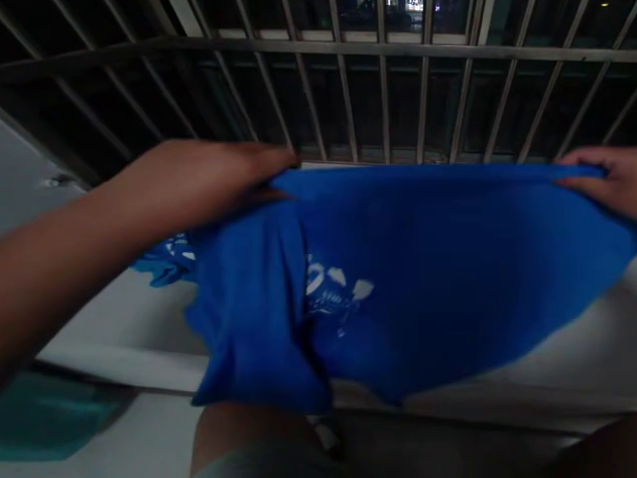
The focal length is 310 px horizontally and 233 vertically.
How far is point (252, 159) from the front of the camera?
10.35 inches

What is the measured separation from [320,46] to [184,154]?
608 millimetres

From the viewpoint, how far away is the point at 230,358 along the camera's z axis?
447 mm

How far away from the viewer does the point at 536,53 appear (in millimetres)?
486

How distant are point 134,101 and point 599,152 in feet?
2.86

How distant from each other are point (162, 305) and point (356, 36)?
0.88m

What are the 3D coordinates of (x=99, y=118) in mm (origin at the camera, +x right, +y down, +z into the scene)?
(-412, -313, 691)

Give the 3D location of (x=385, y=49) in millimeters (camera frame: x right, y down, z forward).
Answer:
(130, -545, 586)

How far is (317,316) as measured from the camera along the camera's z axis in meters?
0.50

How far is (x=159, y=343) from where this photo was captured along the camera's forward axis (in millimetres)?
927

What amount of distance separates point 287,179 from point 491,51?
25.04 inches

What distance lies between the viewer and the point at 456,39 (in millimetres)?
558

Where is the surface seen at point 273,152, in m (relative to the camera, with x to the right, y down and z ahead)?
(-0.038, -0.095, 0.269)

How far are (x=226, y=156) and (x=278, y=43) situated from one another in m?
0.64

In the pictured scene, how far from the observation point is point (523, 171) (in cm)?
25.7

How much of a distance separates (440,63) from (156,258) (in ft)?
2.70

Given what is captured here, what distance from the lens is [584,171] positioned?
9.31 inches

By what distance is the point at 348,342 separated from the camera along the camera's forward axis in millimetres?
481
